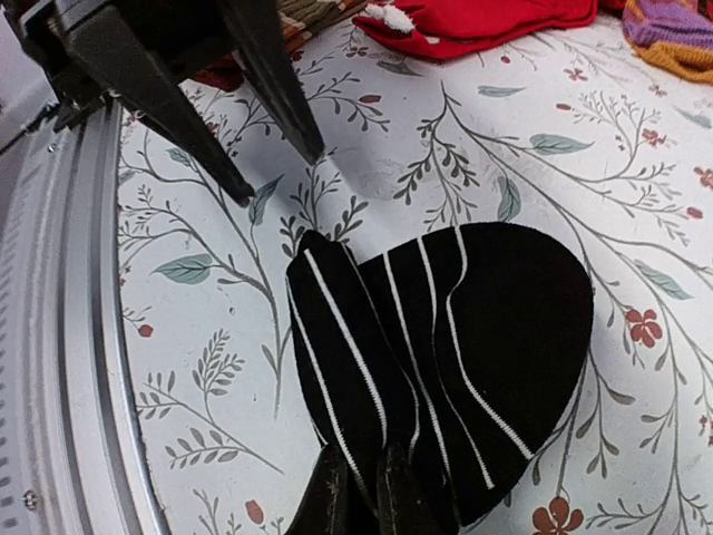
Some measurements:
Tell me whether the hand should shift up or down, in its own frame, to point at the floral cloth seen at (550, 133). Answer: up
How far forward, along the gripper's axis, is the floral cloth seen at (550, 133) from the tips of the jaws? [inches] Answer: 4.0 in
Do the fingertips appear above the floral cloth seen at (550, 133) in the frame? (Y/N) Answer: N
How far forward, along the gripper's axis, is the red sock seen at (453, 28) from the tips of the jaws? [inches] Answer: 6.1 in
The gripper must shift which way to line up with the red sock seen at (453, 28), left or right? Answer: right
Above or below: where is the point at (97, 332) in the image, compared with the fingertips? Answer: above
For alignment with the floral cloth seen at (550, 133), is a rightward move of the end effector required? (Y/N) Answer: Y
